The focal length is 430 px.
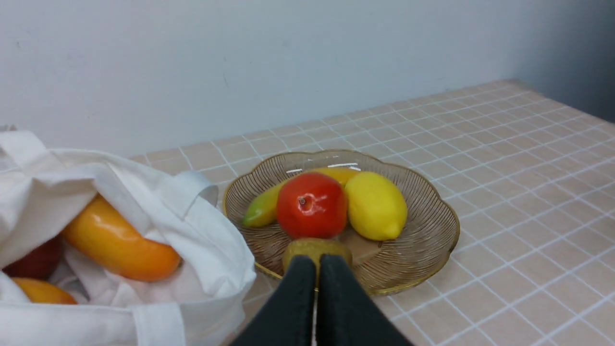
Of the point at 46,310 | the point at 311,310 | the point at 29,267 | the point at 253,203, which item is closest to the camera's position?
the point at 311,310

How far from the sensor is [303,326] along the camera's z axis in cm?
8.0

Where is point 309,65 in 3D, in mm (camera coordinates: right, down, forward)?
(0, -177, 682)

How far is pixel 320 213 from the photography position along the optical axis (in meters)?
0.427

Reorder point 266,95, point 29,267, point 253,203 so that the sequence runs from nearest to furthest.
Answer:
point 29,267 → point 253,203 → point 266,95

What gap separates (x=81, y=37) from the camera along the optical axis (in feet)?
1.681

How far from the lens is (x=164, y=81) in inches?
23.06

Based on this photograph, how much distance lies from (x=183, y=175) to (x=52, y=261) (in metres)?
0.134

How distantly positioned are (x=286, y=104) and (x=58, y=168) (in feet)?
1.376

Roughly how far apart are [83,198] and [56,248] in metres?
0.057

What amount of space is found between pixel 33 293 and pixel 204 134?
0.403 meters

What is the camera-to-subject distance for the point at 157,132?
618 millimetres

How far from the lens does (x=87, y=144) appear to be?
0.579 metres

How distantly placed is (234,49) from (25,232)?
380 millimetres

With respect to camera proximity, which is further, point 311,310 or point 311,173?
point 311,173

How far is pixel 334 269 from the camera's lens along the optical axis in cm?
10.4

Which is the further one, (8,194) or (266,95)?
(266,95)

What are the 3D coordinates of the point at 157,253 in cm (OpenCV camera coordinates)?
(-13.0, 6.5, 37.3)

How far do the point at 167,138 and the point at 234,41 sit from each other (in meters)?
0.169

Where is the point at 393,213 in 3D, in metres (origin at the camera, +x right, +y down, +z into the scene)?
(0.086, 0.036, 0.445)

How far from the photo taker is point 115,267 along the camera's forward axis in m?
0.372

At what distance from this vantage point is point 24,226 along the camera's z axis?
315 mm
